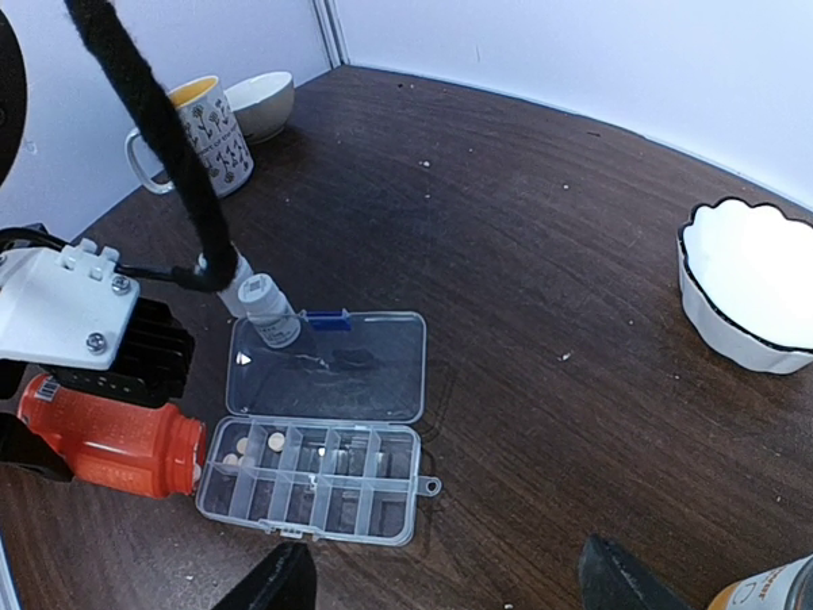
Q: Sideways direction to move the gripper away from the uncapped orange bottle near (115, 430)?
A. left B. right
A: B
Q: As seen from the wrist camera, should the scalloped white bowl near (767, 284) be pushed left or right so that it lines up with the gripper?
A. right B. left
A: B
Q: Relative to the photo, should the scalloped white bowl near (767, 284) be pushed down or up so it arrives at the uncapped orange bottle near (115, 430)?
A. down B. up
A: A
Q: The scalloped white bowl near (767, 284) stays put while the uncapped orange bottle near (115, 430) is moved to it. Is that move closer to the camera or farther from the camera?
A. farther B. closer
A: A
